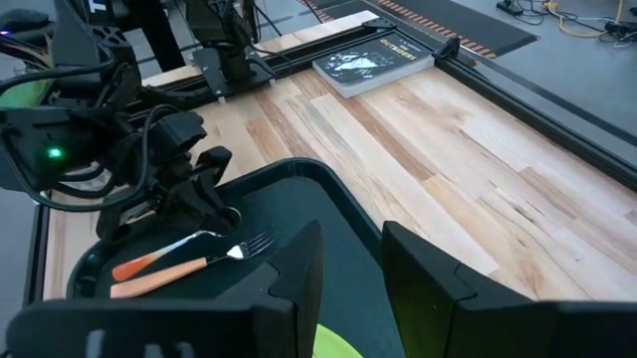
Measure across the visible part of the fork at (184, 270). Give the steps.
Actual span ≈ 20.3 cm
Edges: (110, 296), (274, 239)
Span in pixels = √((274 − 110)² + (296 − 239)²) = 174 px
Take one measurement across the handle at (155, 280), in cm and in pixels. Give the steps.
Actual span ≈ 11.4 cm
Edges: (111, 294), (206, 265)
Span in pixels = √((206 − 111)² + (294 − 265)²) = 99 px
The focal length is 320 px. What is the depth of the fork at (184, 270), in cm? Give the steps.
Distance from the camera = focal length × actual span ÷ span in pixels = 320 × 20.3 ÷ 174 = 37.3 cm
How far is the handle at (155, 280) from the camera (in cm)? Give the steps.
Distance from the camera = focal length × actual span ÷ span in pixels = 320 × 11.4 ÷ 99 = 36.8 cm
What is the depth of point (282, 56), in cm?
72.2
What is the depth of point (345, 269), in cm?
38.5
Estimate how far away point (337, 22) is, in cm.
83.9
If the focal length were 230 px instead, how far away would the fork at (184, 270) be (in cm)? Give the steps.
Distance from the camera = focal length × actual span ÷ span in pixels = 230 × 20.3 ÷ 174 = 26.8 cm
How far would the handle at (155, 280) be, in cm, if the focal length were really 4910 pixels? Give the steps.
Distance from the camera = focal length × actual span ÷ span in pixels = 4910 × 11.4 ÷ 99 = 565.4 cm
